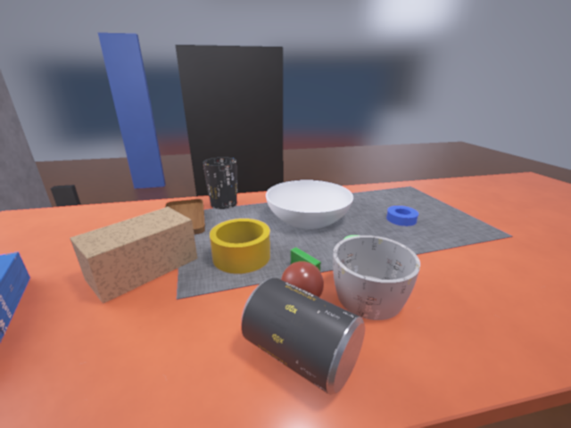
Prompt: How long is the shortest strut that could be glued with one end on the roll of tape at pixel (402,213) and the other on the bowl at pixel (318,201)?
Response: 3.3 in

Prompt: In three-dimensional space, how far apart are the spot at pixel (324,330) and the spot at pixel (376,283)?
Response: 4.0 in

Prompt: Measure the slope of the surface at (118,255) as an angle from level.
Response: 90°

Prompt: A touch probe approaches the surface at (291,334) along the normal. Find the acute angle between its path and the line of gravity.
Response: 52°

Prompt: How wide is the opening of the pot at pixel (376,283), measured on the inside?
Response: 3.9 in

